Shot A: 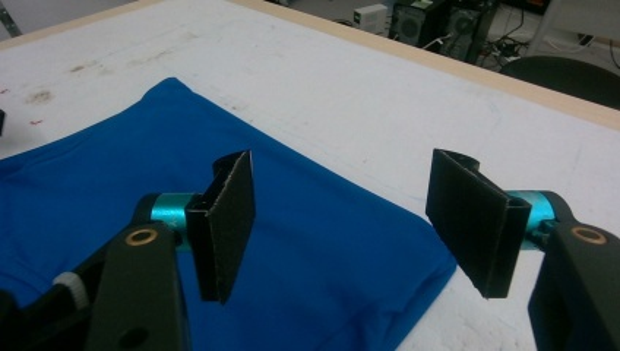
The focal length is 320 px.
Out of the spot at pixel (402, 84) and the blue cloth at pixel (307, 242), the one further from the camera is the spot at pixel (402, 84).
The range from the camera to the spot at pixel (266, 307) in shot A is 19.2 cm.
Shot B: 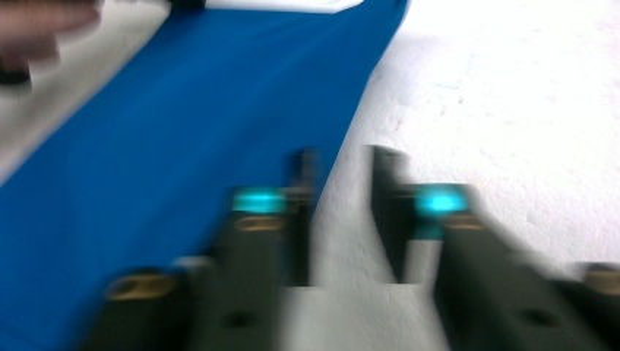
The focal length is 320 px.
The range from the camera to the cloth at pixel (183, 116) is 17.2 cm.
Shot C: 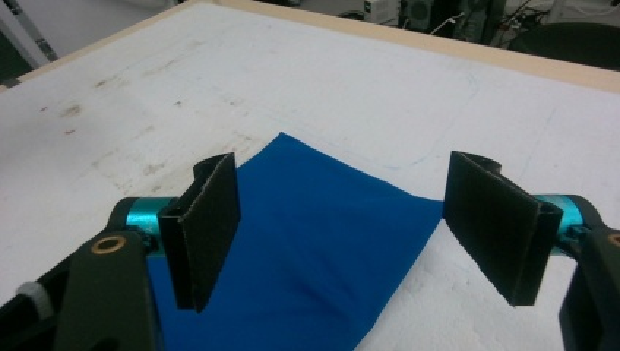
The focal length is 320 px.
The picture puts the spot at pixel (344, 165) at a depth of 28.0 cm.
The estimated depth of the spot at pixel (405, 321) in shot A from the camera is 18.2 cm.
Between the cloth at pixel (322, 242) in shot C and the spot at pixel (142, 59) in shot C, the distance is 45.9 cm.
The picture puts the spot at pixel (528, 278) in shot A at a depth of 20.5 cm.
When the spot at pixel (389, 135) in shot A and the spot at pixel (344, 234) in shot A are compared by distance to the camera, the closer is the spot at pixel (344, 234) in shot A.
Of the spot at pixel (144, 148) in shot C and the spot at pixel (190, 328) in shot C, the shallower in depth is the spot at pixel (190, 328) in shot C.
